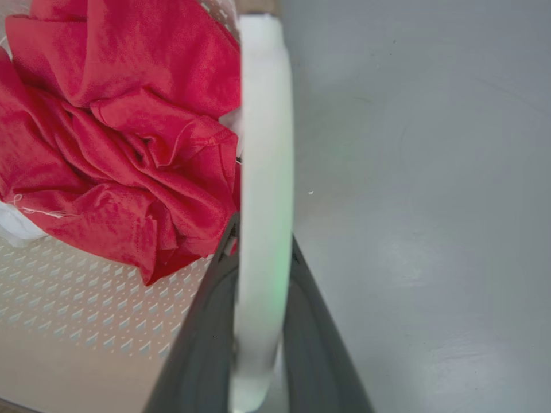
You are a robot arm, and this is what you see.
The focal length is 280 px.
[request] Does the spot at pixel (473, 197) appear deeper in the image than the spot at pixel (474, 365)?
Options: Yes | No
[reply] No
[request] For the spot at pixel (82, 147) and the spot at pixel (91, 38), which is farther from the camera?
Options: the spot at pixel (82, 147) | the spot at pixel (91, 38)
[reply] the spot at pixel (82, 147)
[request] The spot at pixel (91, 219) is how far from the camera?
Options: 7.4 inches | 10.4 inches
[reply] 7.4 inches
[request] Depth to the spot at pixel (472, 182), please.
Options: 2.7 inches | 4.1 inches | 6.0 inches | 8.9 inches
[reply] 8.9 inches
